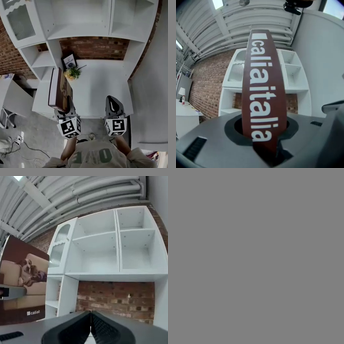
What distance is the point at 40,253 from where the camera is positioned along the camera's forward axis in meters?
0.25

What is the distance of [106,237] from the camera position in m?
0.60

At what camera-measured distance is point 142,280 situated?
0.45 metres

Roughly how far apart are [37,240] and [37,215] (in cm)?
74.0

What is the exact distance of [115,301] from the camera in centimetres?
57.8

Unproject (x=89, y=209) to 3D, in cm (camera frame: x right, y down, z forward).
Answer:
(8.8, -97.5, 138.4)

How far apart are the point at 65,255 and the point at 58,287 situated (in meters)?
0.43

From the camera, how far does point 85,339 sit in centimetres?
7.0

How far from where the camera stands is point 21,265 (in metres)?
0.18

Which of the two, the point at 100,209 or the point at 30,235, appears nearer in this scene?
the point at 100,209

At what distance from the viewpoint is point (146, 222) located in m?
0.54

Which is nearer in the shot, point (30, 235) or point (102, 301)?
point (102, 301)

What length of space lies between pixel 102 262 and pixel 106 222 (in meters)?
0.45

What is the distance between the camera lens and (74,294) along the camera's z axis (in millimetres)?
652

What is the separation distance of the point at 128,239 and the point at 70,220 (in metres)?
0.67

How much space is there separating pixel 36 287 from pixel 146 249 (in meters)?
0.84

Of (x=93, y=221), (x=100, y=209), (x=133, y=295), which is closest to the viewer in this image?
(x=133, y=295)

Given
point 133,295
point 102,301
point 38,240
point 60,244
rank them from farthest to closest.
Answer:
point 38,240, point 60,244, point 102,301, point 133,295

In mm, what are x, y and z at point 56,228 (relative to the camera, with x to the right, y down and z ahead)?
(-341, -406, 942)

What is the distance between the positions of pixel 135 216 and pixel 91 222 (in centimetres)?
46.3

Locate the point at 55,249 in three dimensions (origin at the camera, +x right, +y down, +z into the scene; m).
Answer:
(-0.287, -0.114, 0.762)

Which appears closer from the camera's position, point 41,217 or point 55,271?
point 55,271

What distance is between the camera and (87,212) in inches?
56.38
